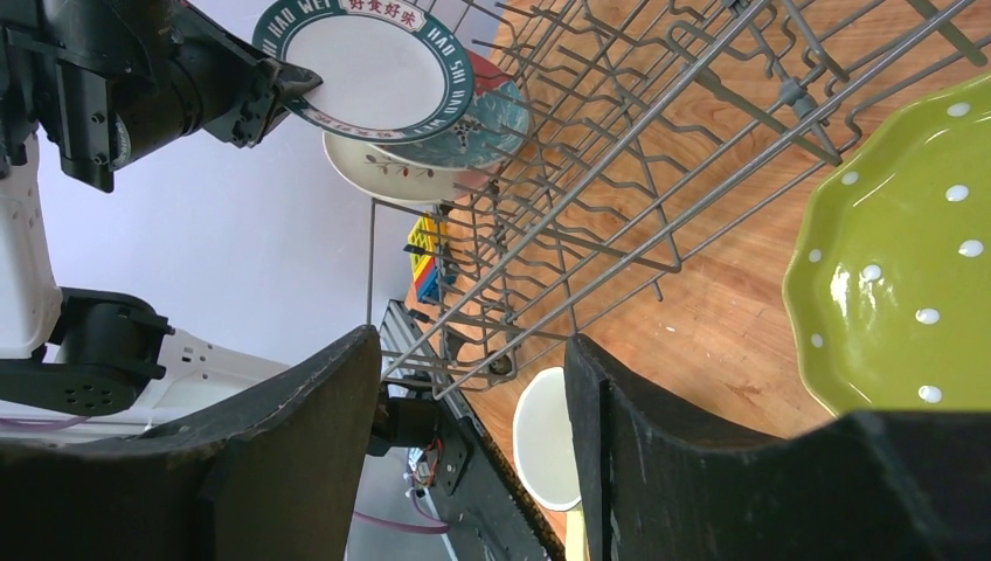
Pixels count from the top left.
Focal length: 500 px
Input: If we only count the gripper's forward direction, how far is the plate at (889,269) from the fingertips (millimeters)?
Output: Close to 76 mm.
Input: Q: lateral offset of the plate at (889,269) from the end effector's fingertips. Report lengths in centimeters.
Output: Close to 19.9 cm right.
